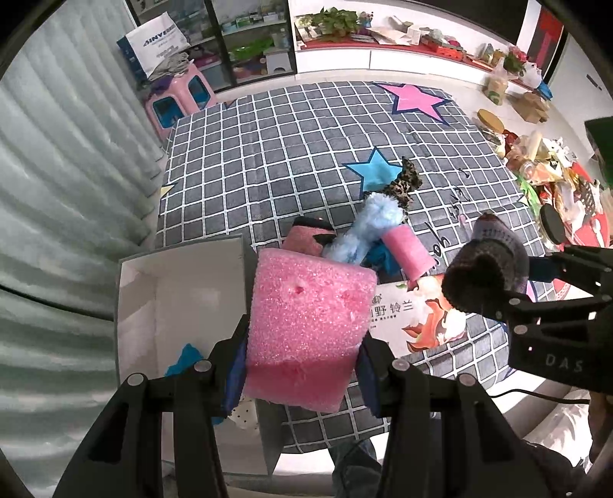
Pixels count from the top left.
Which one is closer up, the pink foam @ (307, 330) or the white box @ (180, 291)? the pink foam
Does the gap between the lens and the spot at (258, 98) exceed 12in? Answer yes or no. yes
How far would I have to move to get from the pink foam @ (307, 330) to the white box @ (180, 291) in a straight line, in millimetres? Estimated: 325mm.
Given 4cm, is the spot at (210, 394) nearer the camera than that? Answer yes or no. no
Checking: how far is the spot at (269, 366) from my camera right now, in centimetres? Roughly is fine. About 9cm.
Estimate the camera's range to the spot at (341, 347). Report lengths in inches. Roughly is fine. I'd estimate 4in.
